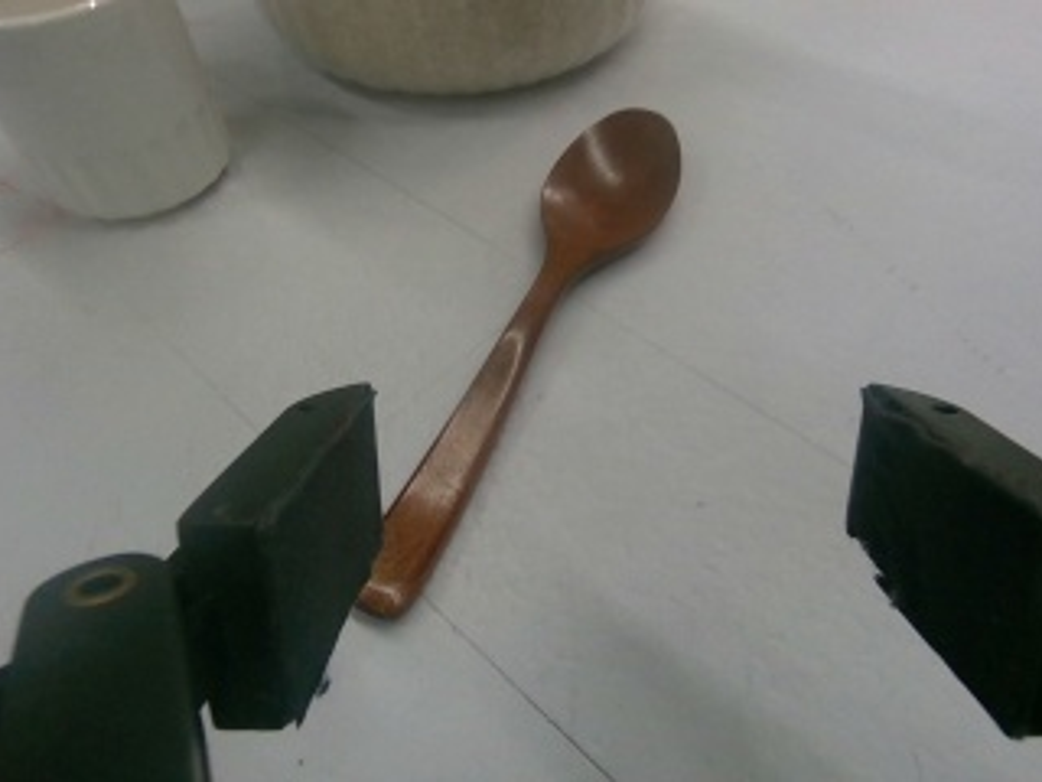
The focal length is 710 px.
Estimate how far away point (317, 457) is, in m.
0.08
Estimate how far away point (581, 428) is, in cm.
18.6
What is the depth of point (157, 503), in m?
0.17
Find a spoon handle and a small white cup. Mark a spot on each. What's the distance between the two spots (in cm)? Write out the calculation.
Spoon handle: pixel (424, 509), depth ≈ 16.6 cm
Small white cup: pixel (79, 70), depth ≈ 19.6 cm
Offset in the image plane ≈ 15.5 cm
Depth offset = 19.6 - 16.6 = 3.0 cm
Straight-line distance = sqrt(offset in the image plane^2 + depth offset^2) = sqrt(15.5^2 + 3.0^2) = 15.8 cm
